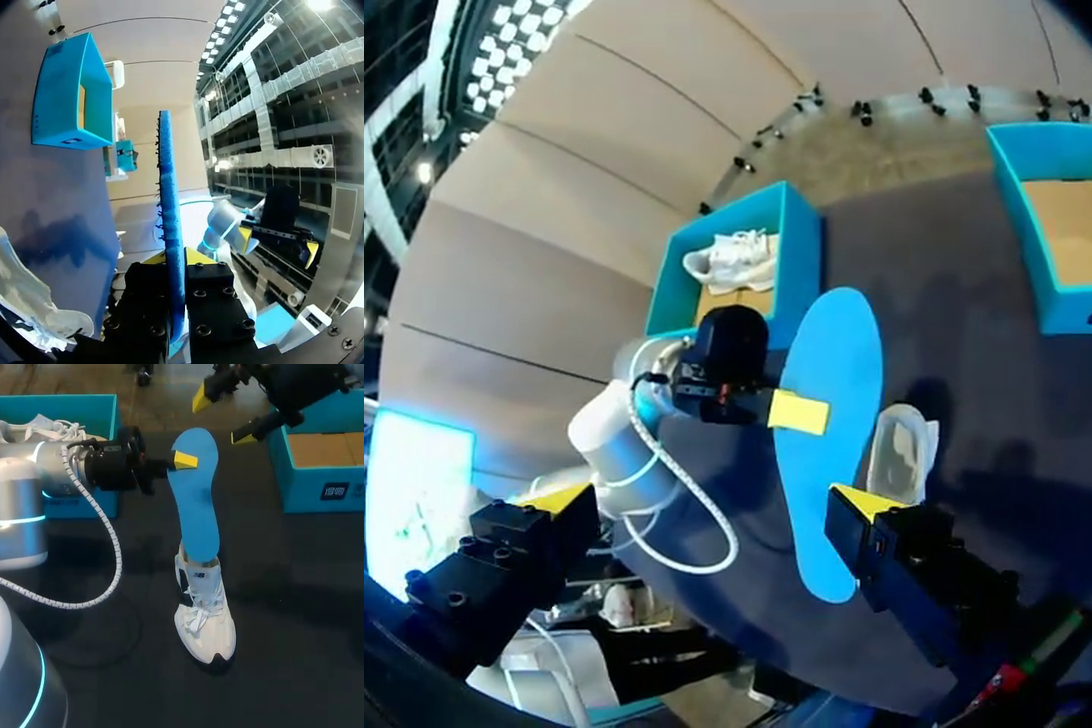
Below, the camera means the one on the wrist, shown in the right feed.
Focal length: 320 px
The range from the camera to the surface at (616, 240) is 1.80 m.
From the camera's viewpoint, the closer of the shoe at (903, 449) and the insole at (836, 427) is the insole.
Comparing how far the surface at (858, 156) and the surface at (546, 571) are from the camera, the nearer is the surface at (546, 571).
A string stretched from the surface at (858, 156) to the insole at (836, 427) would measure 2.01 m.
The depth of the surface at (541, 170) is 1.44 m.
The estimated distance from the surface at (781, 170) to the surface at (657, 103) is 1.03 m.
